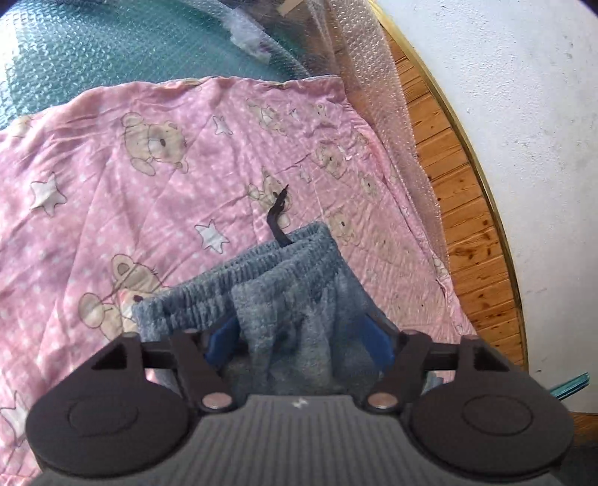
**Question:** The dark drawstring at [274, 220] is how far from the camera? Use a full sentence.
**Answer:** From the viewpoint of this photo, the dark drawstring at [274, 220] is 27.1cm away.

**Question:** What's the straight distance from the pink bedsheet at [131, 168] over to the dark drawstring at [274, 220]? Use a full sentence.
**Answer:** The distance from the pink bedsheet at [131, 168] to the dark drawstring at [274, 220] is 14.3cm.

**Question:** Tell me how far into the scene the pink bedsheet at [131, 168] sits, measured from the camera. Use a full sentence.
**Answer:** The distance from the camera to the pink bedsheet at [131, 168] is 17.0cm.

